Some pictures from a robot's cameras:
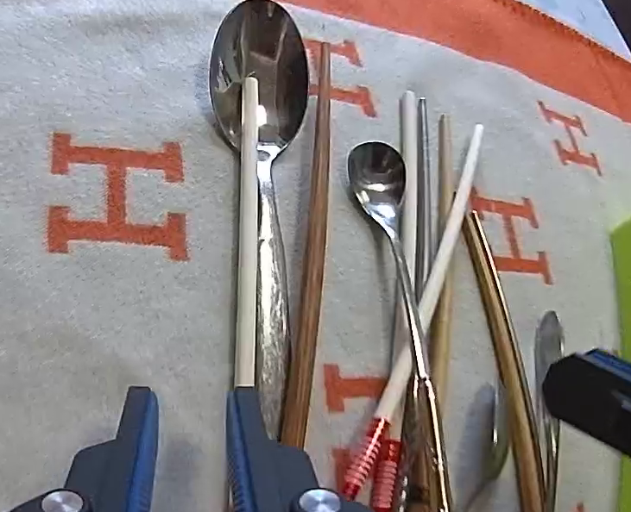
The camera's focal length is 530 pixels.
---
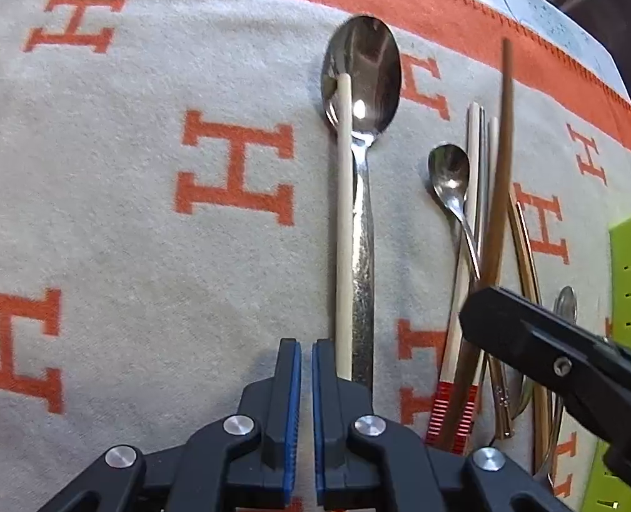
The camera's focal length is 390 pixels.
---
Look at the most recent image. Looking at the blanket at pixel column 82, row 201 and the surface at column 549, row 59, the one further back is the surface at column 549, row 59.
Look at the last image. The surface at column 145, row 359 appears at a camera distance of 119 mm.
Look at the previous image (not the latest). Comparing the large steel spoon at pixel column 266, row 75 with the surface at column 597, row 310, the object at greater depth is the surface at column 597, row 310.
